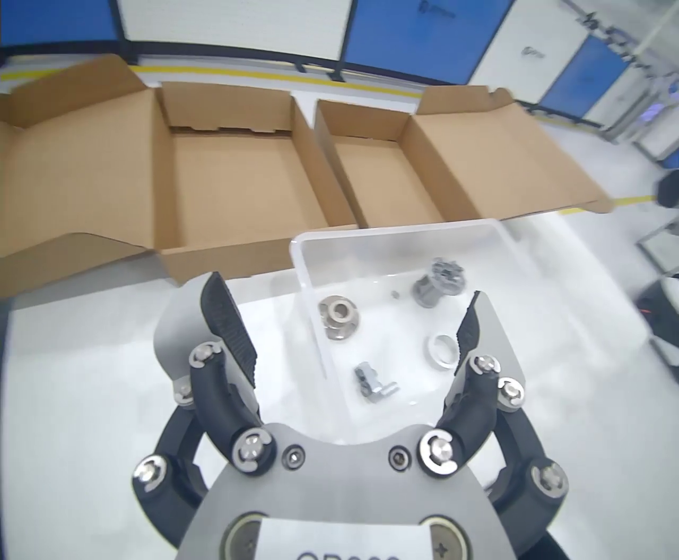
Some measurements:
* **camera-to-small bracket at (374, 382) distance:** 28 centimetres.
* **the toothed hub at (440, 281) depth (from camera):** 32 centimetres.
* **the flanged bushing at (336, 314) or the spot at (383, 109) in front:** The flanged bushing at (336, 314).
* **the spot at (80, 300) range from camera:** 27 centimetres.
* **the spot at (234, 334) z distance from camera:** 10 centimetres.
